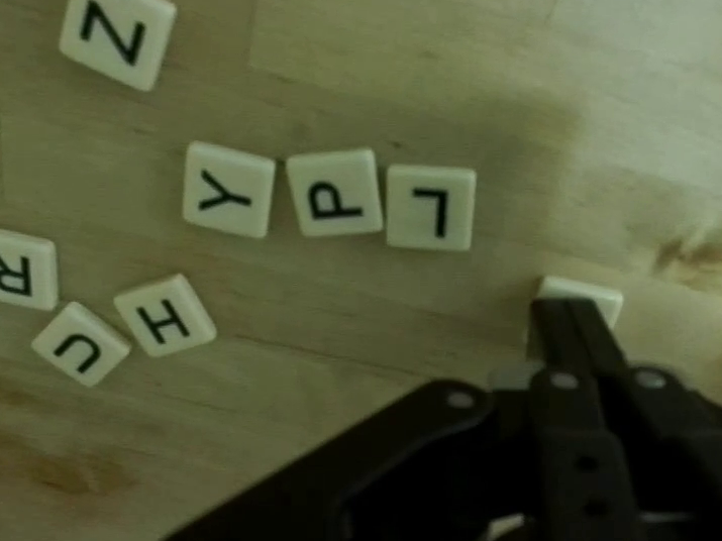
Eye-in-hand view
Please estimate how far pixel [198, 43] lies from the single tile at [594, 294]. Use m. 0.10 m
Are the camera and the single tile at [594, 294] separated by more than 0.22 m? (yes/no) no
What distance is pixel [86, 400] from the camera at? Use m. 0.21 m
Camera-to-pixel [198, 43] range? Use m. 0.15 m
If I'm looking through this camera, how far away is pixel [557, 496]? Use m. 0.09 m
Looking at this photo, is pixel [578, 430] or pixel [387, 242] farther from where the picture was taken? pixel [387, 242]
